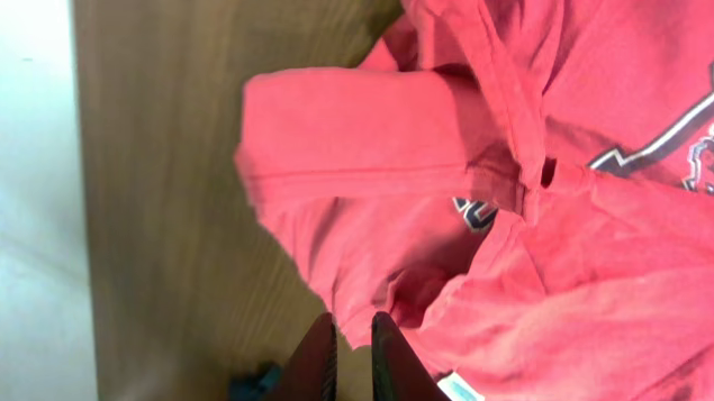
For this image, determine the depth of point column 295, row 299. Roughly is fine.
33 cm.

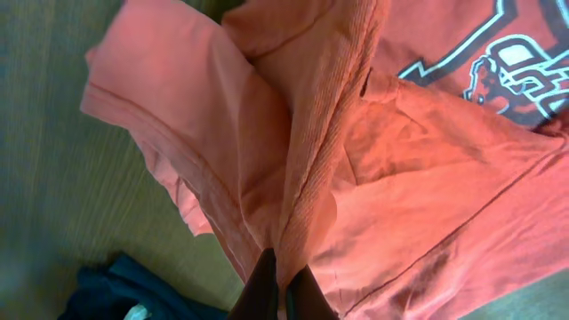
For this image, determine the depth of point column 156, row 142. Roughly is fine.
21 cm.

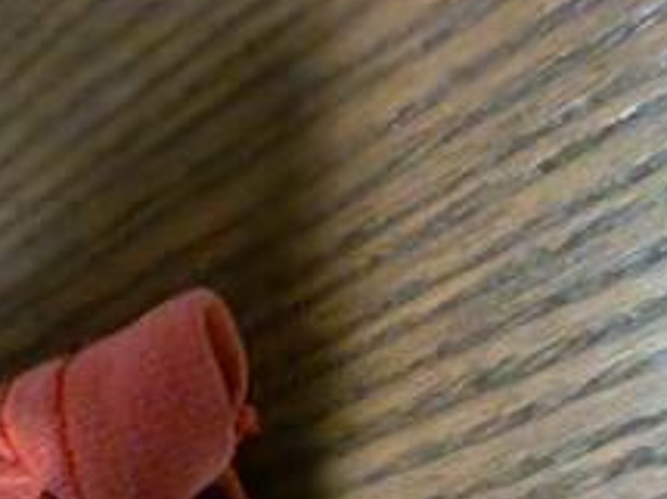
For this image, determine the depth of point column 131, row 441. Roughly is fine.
9 cm.

